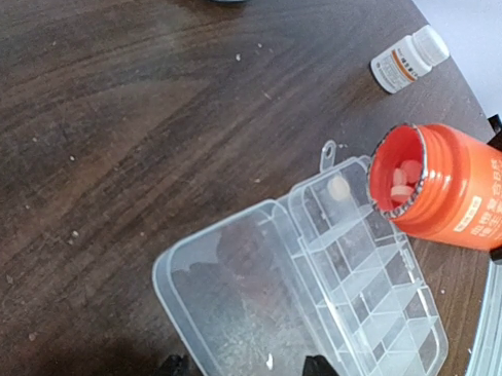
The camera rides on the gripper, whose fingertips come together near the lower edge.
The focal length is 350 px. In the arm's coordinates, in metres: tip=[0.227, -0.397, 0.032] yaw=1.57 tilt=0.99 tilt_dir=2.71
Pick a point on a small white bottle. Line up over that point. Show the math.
Small white bottle: at (414, 54)
Going straight down, the gripper lands at: (212, 367)
Gap right in the picture ≈ 0.129 m
Gap up in the picture ≈ 0.194 m
Picture right, in the arm's axes = (cos(yaw), sin(yaw)) = (cos(1.57), sin(1.57)) = (0.001, 1.000)
Picture up, in the arm's axes = (-sin(yaw), cos(yaw)) = (-1.000, 0.001)
Move = gap right × picture right + gap up × picture up = 0.129 × (0.001, 1.000) + 0.194 × (-1.000, 0.001) = (-0.194, 0.129) m
Target = tip + move = (0.227, -0.397) + (-0.194, 0.129) = (0.033, -0.268) m
Distance to move = √((-0.194)² + 0.129²) = 0.233 m
Lined up already (within 0.02 m)? 0.233 ≥ 0.02, so no
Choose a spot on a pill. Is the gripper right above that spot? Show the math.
Pill: at (411, 167)
Going straight down, the gripper lands at: (212, 367)
Gap right in the picture ≈ 0.062 m
Gap up in the picture ≈ 0.075 m
Picture right, in the arm's axes = (cos(yaw), sin(yaw)) = (cos(1.57), sin(1.57)) = (0.001, 1.000)
Picture up, in the arm's axes = (-sin(yaw), cos(yaw)) = (-1.000, 0.001)
Move = gap right × picture right + gap up × picture up = 0.062 × (0.001, 1.000) + 0.075 × (-1.000, 0.001) = (-0.075, 0.062) m
Target = tip + move = (0.227, -0.397) + (-0.075, 0.062) = (0.152, -0.335) m
Distance to move = √((-0.075)² + 0.062²) = 0.097 m
Lined up (within 0.02 m)? 0.097 ≥ 0.02, so no
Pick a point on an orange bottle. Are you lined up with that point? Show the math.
Orange bottle: at (475, 198)
Going straight down, the gripper lands at: (212, 367)
Gap right in the picture ≈ 0.083 m
Gap up in the picture ≈ 0.059 m
Picture right, in the arm's axes = (cos(yaw), sin(yaw)) = (cos(1.57), sin(1.57)) = (0.001, 1.000)
Picture up, in the arm's axes = (-sin(yaw), cos(yaw)) = (-1.000, 0.001)
Move = gap right × picture right + gap up × picture up = 0.083 × (0.001, 1.000) + 0.059 × (-1.000, 0.001) = (-0.059, 0.083) m
Target = tip + move = (0.227, -0.397) + (-0.059, 0.083) = (0.168, -0.314) m
Distance to move = √((-0.059)² + 0.083²) = 0.102 m
Lined up (within 0.02 m)? 0.102 ≥ 0.02, so no
